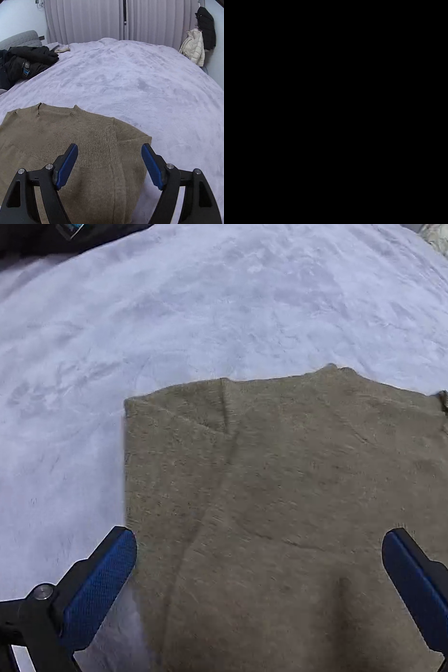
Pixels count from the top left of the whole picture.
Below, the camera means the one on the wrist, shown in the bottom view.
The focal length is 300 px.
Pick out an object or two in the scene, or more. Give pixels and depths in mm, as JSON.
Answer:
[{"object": "tan knitted sweater", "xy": [327, 500], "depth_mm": 167}]

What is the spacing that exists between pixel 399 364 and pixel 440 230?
1.813 m

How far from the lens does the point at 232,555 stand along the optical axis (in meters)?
0.140

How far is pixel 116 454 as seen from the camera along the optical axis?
171 mm

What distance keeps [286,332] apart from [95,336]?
0.169 meters

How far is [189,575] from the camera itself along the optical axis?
131 millimetres

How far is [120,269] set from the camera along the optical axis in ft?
0.964

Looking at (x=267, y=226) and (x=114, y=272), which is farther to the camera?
(x=267, y=226)

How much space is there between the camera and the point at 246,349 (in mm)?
232

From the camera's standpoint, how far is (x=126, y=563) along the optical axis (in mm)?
106

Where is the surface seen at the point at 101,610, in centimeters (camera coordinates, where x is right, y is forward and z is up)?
(-4.2, 8.1, -5.2)

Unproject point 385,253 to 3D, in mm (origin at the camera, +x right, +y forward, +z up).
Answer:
(354, 492, 447)

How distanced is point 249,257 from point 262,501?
1.029 feet

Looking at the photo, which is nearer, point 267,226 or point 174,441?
point 174,441

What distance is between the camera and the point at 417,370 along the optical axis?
0.267 meters

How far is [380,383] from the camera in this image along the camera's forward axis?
0.238 meters

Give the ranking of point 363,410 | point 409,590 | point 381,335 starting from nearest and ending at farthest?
point 409,590 < point 363,410 < point 381,335

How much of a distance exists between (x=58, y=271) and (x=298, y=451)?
1.182 feet
